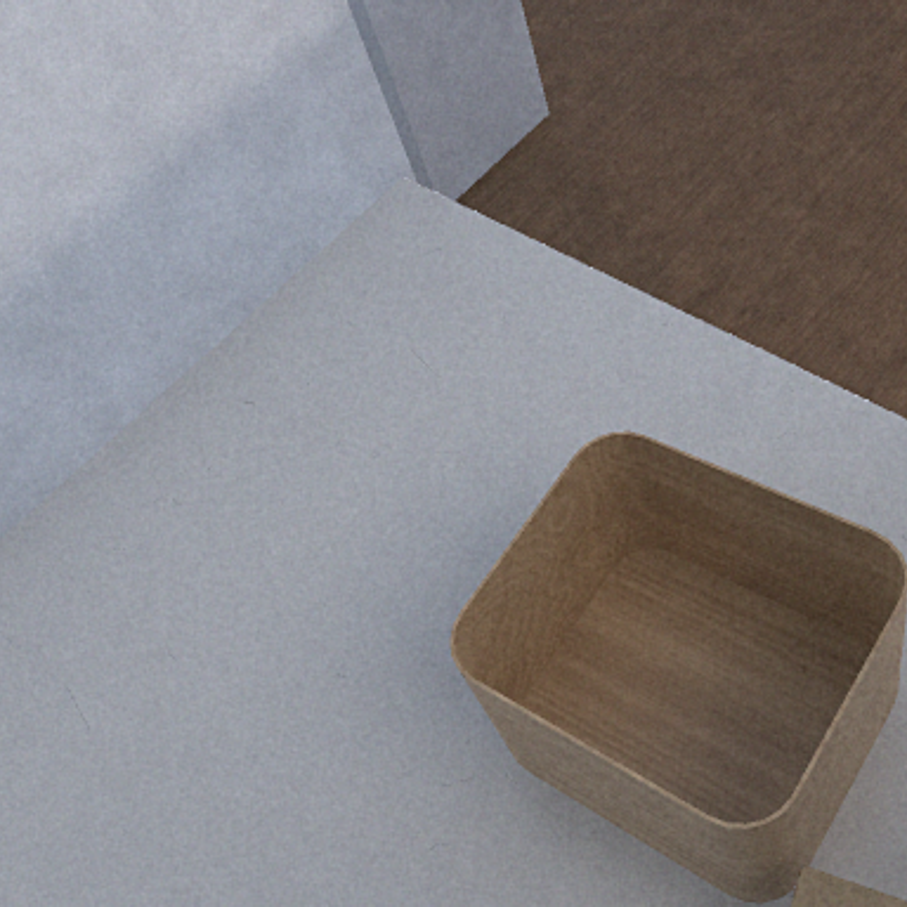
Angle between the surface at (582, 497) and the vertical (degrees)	0 deg
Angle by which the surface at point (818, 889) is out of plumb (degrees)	90 deg
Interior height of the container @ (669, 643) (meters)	0.130 m
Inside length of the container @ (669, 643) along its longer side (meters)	0.190 m
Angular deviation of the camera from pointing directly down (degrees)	39 deg
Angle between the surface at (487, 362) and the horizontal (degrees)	0 deg
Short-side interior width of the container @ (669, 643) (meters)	0.166 m
